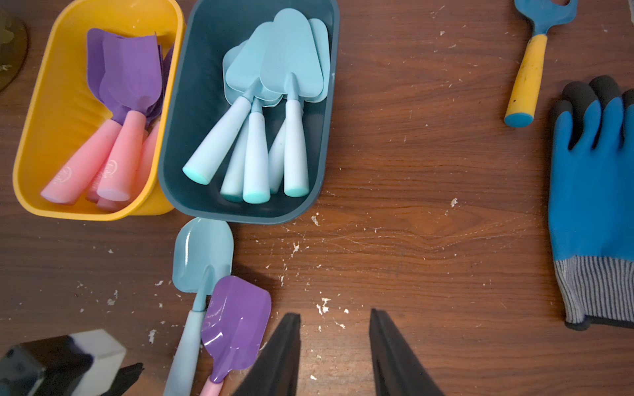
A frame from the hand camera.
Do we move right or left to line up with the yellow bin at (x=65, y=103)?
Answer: Going by the photo, left.
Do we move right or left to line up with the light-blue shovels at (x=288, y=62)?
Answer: Going by the photo, left.
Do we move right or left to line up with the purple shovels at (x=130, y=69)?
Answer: Going by the photo, left.
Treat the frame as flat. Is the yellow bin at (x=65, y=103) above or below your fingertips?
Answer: The yellow bin at (x=65, y=103) appears above the fingertips in the frame.
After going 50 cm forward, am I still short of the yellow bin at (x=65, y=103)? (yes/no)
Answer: no
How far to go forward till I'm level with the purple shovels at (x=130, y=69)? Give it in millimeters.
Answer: 254 mm or so.
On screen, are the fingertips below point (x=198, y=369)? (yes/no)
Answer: No.
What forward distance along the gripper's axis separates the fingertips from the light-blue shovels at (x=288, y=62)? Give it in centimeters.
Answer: Around 25.0 cm to go.
